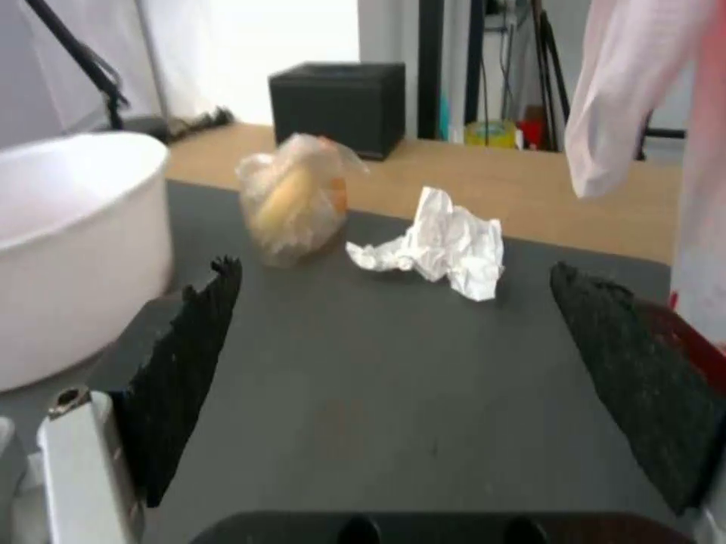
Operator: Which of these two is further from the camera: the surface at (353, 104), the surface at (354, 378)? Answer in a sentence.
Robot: Of the pair the surface at (353, 104) and the surface at (354, 378), the one farther out is the surface at (353, 104).
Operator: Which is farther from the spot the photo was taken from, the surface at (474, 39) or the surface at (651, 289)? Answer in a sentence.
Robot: Between the surface at (474, 39) and the surface at (651, 289), the one lying at greater depth is the surface at (474, 39).
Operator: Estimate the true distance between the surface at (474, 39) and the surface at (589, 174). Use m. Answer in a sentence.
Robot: In the real scene, the surface at (474, 39) and the surface at (589, 174) are separated by 1.163m, point to point.
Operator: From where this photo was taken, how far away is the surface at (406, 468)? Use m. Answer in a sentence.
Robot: The distance between the lens and the surface at (406, 468) is 0.208m.
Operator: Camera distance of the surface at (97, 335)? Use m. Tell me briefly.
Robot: The camera is separated from the surface at (97, 335) by 0.280m.
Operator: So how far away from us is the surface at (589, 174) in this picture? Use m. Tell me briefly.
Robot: Measured from the camera, the surface at (589, 174) is 0.151m away.
